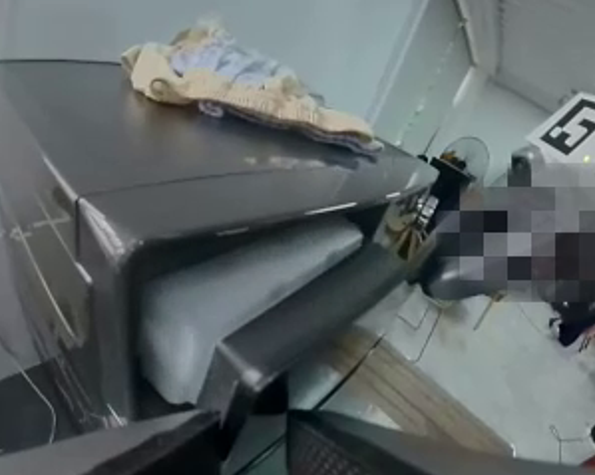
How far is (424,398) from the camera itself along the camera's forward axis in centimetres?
156.7

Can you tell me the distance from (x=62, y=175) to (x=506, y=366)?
3095mm

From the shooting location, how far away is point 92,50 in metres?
0.55

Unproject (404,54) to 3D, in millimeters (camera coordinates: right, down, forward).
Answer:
(723, -1198, 1818)

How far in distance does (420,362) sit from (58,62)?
227.1cm

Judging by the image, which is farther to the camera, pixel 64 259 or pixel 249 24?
pixel 249 24

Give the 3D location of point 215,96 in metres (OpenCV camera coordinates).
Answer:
(-0.069, -0.127, 0.249)

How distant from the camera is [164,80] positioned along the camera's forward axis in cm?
22.9

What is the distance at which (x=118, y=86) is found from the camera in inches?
10.54

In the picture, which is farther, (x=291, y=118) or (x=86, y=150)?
(x=291, y=118)

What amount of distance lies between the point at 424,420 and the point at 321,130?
180.0cm

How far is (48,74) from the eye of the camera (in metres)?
0.25

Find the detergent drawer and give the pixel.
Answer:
(229, 281)

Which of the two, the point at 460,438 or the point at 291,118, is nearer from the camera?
the point at 291,118

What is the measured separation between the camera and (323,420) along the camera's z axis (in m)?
0.09

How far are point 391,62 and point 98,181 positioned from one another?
214.4 centimetres

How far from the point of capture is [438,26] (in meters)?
2.57

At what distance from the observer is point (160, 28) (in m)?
0.66
